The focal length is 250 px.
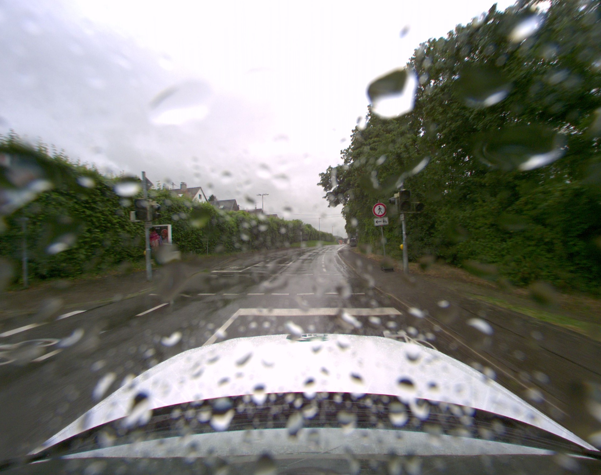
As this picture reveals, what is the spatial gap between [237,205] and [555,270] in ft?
203

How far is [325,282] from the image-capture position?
352 inches

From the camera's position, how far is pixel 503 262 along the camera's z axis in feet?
24.5

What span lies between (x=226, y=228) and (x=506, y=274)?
19877 mm

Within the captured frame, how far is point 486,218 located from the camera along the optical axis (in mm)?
8170

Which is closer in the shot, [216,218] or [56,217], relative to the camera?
[56,217]

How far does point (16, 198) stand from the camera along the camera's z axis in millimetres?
7464

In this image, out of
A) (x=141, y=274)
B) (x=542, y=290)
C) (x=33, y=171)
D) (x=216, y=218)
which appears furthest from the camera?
(x=216, y=218)

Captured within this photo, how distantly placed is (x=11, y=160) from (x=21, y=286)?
142 inches

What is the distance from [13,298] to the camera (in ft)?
22.8

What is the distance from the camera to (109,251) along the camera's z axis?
10.8 metres

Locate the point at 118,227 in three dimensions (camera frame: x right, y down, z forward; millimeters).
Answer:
(-7907, -409, 11164)

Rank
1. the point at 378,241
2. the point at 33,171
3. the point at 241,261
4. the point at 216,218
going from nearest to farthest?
the point at 33,171, the point at 378,241, the point at 241,261, the point at 216,218

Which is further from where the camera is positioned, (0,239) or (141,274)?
(141,274)

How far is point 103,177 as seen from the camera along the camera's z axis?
1027cm

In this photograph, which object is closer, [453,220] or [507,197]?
[507,197]

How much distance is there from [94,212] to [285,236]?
116 ft

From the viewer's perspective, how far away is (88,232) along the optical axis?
32.3 feet

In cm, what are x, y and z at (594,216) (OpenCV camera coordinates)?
(678, -47, 575)

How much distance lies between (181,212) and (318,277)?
36.4 feet

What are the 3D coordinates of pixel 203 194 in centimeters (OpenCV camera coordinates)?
(-1891, -837, 4990)

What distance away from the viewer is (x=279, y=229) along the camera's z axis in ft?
134

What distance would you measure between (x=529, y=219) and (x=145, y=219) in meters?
12.7
